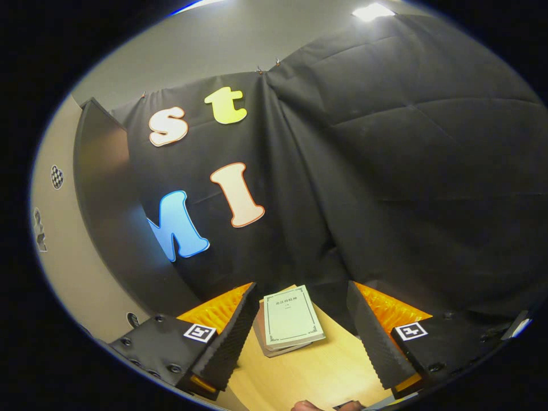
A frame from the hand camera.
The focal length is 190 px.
How far does pixel (160, 195) lie from the point of view of this shot? A rough figure will do. Reply in plain English.
About 25 inches.
Estimate the true distance between pixel (261, 236) and pixel (415, 220). A rough figure will do. Reply in plain English.
My estimate is 25 inches.
Calculate the distance from pixel (415, 97) to pixel (275, 202). A rough figure will do. Reply in plain English.
About 29 inches.
Of pixel (415, 220) and pixel (275, 202), which is a longer way from the camera? Reply in plain English.
Pixel (275, 202) is further away.
Farther one, pixel (415, 97) or pixel (261, 236)? Reply in plain English.
pixel (261, 236)
Answer this for the image: pixel (418, 326) closer to the camera than pixel (439, 248)?
yes
